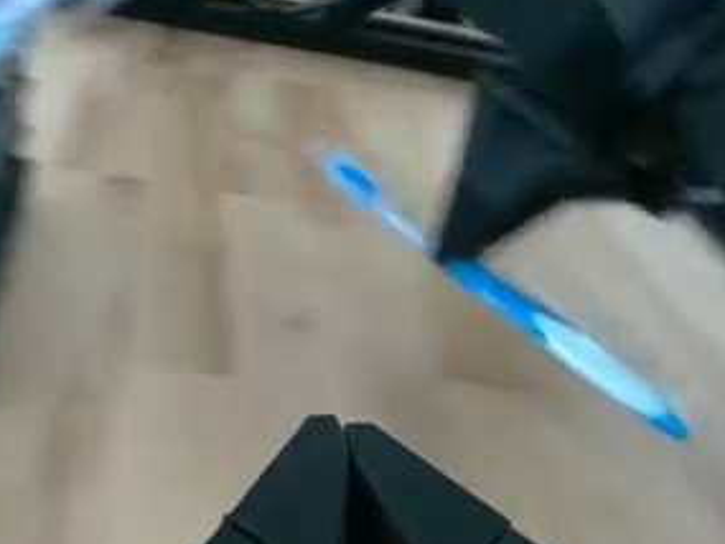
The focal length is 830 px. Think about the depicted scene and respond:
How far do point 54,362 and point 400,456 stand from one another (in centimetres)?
21.3

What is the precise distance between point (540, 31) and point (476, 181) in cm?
8.3

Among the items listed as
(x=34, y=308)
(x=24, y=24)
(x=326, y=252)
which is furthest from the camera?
(x=326, y=252)

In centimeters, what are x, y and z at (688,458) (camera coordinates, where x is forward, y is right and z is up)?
(33.1, 12.4, -7.3)

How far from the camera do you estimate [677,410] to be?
1.167 ft

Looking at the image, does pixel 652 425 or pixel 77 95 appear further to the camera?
pixel 77 95

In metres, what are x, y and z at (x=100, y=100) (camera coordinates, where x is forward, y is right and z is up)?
(0.468, -0.153, 0.100)

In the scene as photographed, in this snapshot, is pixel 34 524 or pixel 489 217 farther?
pixel 489 217

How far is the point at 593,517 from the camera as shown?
28.7 cm

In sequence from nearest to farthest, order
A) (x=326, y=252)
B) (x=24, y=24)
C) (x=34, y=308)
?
(x=24, y=24) < (x=34, y=308) < (x=326, y=252)

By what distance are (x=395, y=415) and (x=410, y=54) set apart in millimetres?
428

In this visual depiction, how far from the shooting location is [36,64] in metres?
0.488

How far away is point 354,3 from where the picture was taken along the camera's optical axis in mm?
654

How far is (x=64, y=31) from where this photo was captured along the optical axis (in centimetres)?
54.5

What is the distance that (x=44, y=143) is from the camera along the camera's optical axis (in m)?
0.405

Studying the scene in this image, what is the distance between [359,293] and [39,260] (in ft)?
0.450

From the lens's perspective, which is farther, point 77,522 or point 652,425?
point 652,425

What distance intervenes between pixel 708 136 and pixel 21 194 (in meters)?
0.276

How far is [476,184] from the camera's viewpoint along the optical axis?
0.341 metres

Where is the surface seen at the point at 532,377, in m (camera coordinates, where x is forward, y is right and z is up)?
(0.348, 0.069, -0.044)

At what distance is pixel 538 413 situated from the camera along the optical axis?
0.329m

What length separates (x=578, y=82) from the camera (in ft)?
0.947

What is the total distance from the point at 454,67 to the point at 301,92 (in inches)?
6.72
